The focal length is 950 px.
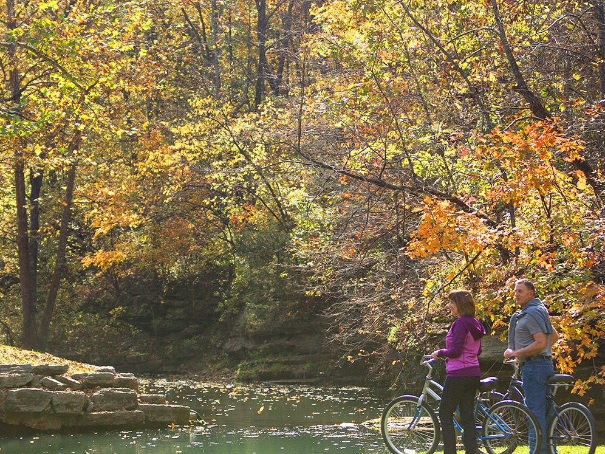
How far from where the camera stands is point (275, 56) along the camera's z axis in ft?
130

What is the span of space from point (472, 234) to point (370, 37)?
5.46 metres

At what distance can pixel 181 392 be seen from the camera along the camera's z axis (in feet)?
83.0

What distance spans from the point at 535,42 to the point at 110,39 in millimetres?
8045

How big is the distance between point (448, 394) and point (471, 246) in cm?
474

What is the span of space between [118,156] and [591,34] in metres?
18.2

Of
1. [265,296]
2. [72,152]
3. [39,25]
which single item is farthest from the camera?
[265,296]

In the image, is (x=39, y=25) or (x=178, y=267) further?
(x=178, y=267)

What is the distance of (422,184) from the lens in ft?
59.8

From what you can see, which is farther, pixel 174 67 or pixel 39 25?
pixel 174 67

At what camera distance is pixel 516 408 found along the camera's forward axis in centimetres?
962

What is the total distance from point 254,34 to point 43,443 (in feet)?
92.8

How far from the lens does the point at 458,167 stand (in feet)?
57.4

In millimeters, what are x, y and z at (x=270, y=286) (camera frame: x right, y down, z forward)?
(-1013, 1865, 29834)

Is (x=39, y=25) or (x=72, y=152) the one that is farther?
(x=72, y=152)

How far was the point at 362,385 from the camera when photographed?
27.5m

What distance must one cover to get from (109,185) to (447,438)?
2366 centimetres

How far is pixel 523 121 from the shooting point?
17253 mm

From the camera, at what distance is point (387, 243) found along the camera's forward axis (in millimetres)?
21407

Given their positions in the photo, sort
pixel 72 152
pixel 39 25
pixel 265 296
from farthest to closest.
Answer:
pixel 265 296 > pixel 72 152 > pixel 39 25

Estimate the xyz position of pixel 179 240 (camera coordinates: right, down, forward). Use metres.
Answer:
(-4.16, 0.45, 31.90)

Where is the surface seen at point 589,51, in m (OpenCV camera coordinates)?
(5.37, -3.30, 18.37)

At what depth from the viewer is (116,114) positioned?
3062 centimetres
